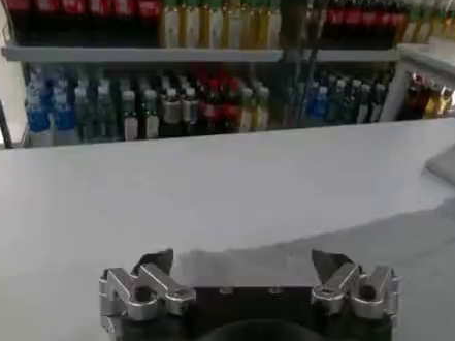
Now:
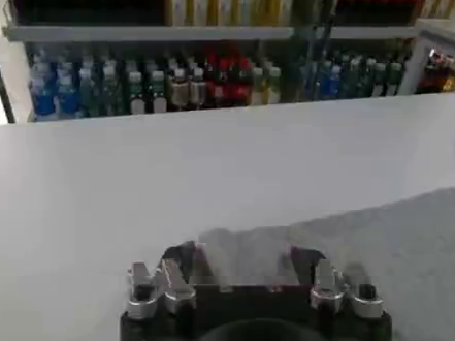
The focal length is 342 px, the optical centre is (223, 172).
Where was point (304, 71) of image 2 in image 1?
[292, 92]
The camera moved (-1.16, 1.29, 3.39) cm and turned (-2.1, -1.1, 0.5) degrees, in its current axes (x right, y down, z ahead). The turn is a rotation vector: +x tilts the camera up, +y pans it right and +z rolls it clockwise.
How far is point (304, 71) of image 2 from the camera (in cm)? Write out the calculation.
Match in image 1: (292, 92)
Lens distortion: small
With the camera's turn undone = (292, 92) rotated by (2.1, 1.1, -0.5) degrees = (299, 78)
Shift in y = 78 - 71 = 7 px, too small to triangulate
Depth by eye ≈ 121.5 cm
